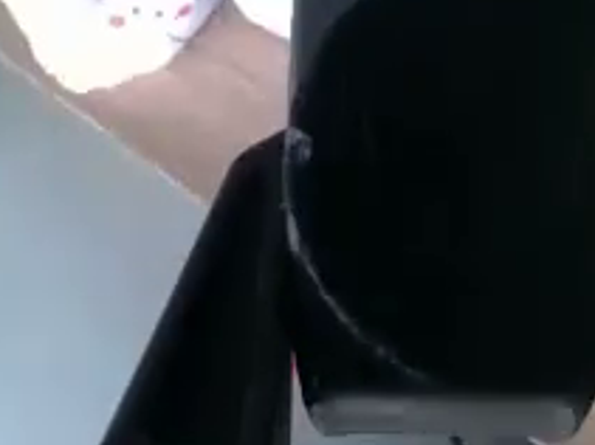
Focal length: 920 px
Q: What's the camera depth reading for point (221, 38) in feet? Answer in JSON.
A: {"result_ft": 2.3}
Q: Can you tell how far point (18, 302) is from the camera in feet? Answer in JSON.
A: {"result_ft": 5.9}
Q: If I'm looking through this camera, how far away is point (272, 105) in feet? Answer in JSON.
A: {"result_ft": 2.1}
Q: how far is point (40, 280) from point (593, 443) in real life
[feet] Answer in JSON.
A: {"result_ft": 5.0}
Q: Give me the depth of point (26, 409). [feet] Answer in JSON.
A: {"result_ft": 5.5}
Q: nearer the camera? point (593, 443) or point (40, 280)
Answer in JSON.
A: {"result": "point (593, 443)"}
